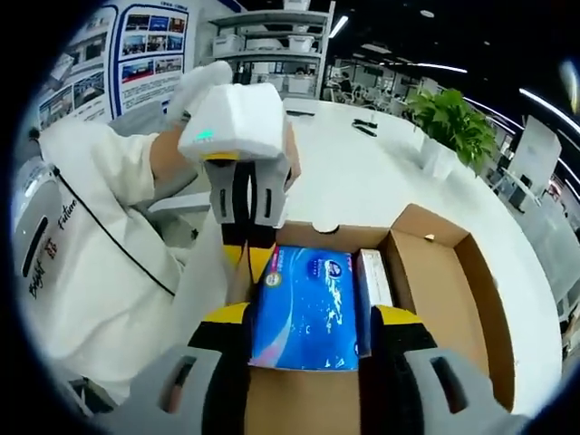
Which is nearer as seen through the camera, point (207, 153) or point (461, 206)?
point (207, 153)

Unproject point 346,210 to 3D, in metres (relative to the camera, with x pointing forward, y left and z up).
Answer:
(0.360, -0.078, 0.019)

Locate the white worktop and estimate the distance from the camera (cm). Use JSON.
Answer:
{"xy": [362, 181], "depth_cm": 45.0}

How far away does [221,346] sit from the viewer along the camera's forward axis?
0.061 meters

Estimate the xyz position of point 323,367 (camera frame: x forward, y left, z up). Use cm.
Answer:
(12.5, -1.4, -12.4)

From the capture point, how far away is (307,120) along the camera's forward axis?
79.5 cm

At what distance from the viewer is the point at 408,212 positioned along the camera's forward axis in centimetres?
19.2

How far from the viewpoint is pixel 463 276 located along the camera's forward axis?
197 millimetres

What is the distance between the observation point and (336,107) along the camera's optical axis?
1.191m

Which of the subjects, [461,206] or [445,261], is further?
[461,206]

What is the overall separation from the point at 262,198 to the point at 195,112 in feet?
0.303

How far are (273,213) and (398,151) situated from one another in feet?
2.300

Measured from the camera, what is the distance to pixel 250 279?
17.9cm

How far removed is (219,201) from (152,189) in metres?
0.258

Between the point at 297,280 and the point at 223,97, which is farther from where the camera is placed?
the point at 297,280

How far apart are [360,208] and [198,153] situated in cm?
32.4

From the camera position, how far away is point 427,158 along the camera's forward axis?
1.799 feet

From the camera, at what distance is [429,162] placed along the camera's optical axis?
21.46 inches
